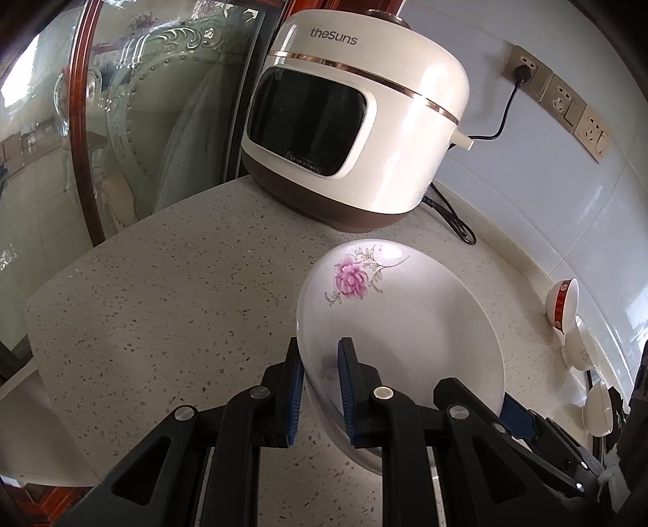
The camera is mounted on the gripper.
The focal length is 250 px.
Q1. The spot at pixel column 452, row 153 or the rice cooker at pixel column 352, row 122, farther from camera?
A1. The spot at pixel column 452, row 153

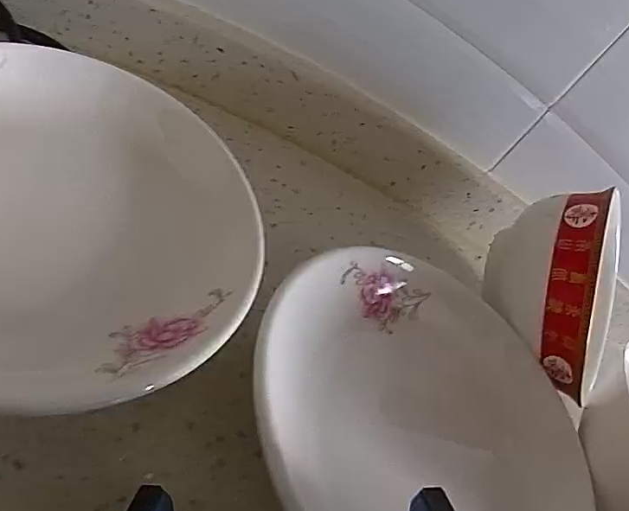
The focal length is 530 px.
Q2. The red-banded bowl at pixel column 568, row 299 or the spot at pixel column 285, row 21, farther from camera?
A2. The spot at pixel column 285, row 21

